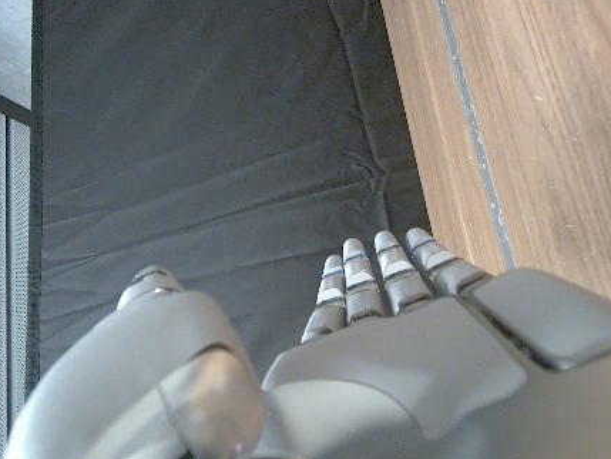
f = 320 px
Give me the depth of point column 296, row 43. Use cm. Return JSON.
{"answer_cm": 69.9}
Give me the depth of point column 472, row 238. Use cm. Return JSON.
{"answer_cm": 37.7}
Give me the depth of point column 372, row 241. Use cm. Return JSON.
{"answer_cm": 58.0}
Give me the depth of point column 210, row 243. Use cm. Return JSON.
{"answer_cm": 65.0}
